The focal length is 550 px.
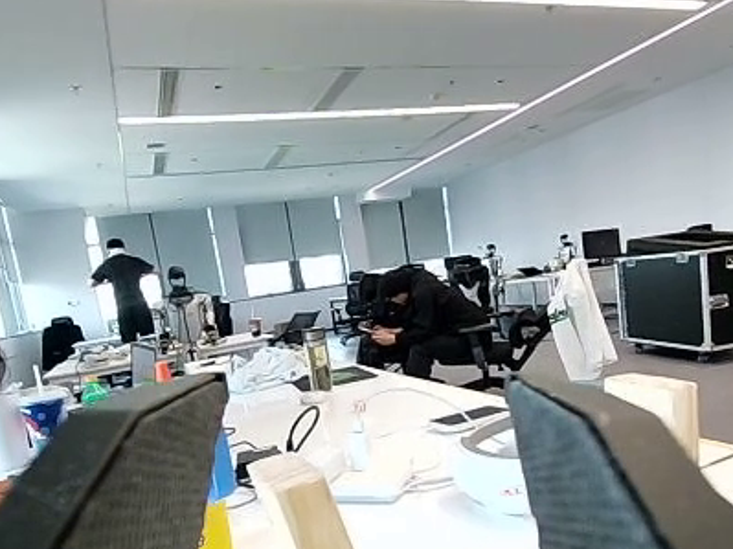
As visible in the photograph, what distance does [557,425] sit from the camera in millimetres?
76

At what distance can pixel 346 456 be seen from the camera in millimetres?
772

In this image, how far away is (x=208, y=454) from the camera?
0.091 m

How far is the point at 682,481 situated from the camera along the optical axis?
60mm

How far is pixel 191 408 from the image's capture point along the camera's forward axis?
8.5 cm

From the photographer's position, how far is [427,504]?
673 mm

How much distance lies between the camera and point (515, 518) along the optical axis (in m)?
0.603

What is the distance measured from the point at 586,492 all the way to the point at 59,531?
61 millimetres

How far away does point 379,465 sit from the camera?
2.529ft

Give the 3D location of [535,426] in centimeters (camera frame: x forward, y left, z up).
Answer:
(8.4, -2.6, -2.4)

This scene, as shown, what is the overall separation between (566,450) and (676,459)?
0.014m

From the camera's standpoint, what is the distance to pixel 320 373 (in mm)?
1476

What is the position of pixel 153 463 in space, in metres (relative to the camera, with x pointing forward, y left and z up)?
(0.072, 0.029, -0.025)

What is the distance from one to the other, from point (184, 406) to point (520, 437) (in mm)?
55

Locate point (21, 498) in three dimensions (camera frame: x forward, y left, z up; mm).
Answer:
(58, 38, -25)
